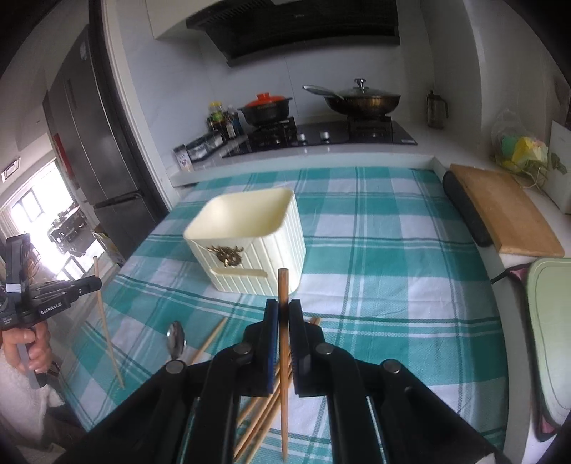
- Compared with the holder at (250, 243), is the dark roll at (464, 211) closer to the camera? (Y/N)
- N.
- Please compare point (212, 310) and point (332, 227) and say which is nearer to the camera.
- The nearer one is point (212, 310).
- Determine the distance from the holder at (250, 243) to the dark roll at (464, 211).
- I'd say 0.431 m.
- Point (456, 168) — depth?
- 0.390 m, roughly.
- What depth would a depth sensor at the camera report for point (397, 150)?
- Looks like 0.566 m.
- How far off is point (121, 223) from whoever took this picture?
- It's roughly 1.169 m from the lens.
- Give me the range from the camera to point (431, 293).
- Its depth is about 0.276 m.
